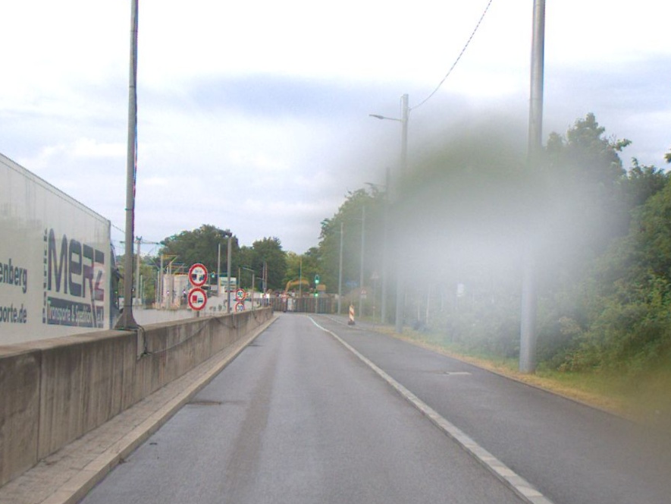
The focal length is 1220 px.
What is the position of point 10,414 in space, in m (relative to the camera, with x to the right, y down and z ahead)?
(-2.43, 1.16, 9.13)

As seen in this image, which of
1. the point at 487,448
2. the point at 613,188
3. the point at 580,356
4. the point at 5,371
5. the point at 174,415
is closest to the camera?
the point at 5,371

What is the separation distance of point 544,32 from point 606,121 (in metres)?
21.3

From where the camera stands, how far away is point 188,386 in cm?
1940

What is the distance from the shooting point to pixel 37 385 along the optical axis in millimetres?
10088

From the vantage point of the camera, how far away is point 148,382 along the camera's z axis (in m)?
17.7

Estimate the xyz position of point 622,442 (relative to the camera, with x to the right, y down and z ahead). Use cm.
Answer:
(297, 188, 1262)

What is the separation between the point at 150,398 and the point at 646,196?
24125 millimetres

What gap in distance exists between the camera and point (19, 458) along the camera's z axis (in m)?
9.46

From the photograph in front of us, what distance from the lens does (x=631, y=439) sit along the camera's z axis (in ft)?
42.5

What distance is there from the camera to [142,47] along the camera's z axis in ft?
56.1

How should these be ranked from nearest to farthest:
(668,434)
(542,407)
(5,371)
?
(5,371) → (668,434) → (542,407)

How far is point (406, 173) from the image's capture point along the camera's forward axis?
59023 millimetres

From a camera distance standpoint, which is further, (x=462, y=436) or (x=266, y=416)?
(x=266, y=416)

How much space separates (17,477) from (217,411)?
7262 millimetres

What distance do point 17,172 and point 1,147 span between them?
2.96ft

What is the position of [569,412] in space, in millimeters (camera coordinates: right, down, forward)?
(3066, 2003, 15970)

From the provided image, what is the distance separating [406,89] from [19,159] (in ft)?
140

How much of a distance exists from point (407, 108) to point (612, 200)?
75.5ft

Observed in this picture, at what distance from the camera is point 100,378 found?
13.4 meters

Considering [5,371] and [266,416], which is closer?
[5,371]

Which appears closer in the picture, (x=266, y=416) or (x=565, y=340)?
(x=266, y=416)

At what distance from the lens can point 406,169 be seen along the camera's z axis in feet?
194
